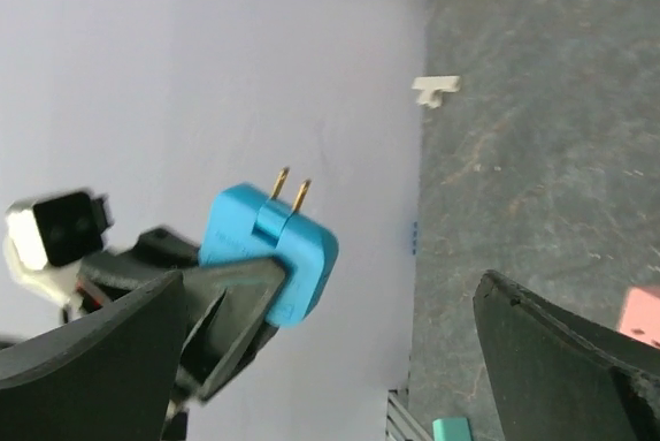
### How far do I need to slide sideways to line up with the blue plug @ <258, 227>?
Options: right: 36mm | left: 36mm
left: 36mm

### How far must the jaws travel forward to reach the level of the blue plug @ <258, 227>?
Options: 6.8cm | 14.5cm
6.8cm

